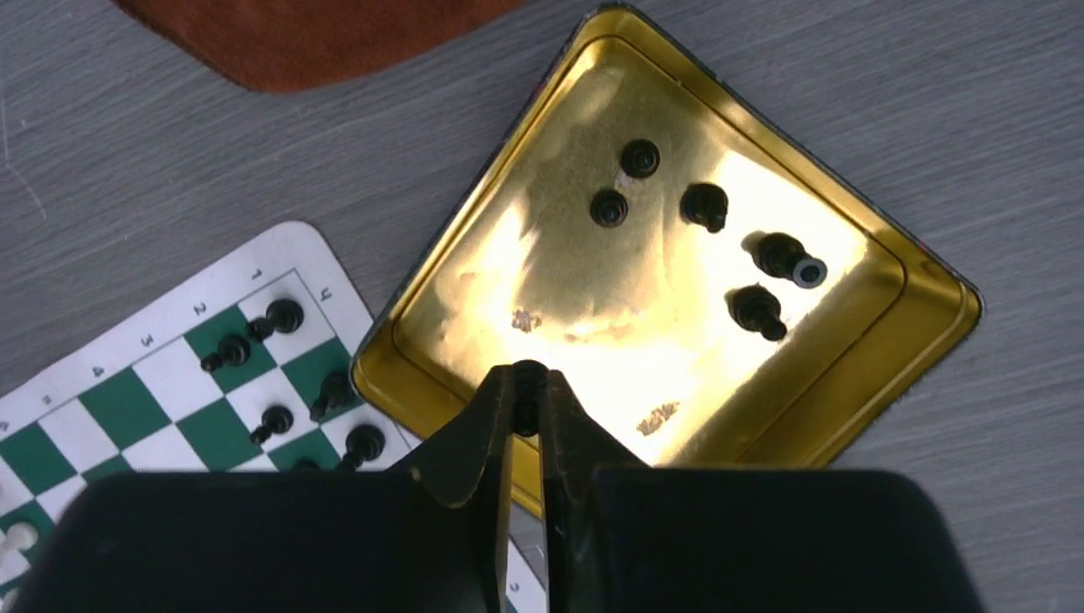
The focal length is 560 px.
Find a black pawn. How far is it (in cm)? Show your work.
Location: (276, 420)
Endpoints: (253, 443), (287, 410)
Apparent size = √((287 − 253)² + (443 − 410)²) = 47 px
Real size ≈ 2.2 cm
Depth = focal length × real size / apparent size = 560 × 2.2 / 47 = 26.2 cm
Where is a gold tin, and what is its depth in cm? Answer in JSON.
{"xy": [566, 293], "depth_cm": 25.0}
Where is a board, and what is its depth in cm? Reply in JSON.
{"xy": [122, 409], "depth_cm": 29.4}
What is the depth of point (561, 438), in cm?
9.4
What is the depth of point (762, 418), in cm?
25.6
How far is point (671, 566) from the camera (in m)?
0.031
